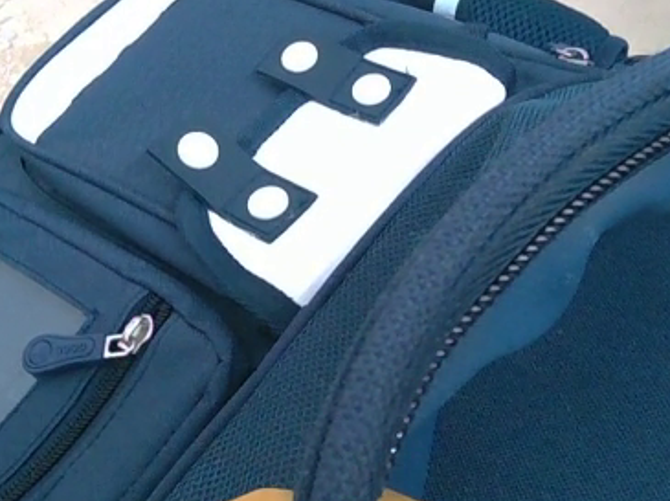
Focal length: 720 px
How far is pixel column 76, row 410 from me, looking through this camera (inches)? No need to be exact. The camera is 8in from pixel column 76, row 410.
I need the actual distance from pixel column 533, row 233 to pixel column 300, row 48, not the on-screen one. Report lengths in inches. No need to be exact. I get 9in.
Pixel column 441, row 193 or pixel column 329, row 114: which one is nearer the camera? Pretty sure it's pixel column 441, row 193.
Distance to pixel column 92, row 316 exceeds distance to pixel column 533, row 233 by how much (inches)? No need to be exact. Estimated 6in.
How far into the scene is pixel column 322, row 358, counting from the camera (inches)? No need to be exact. Close to 8in.
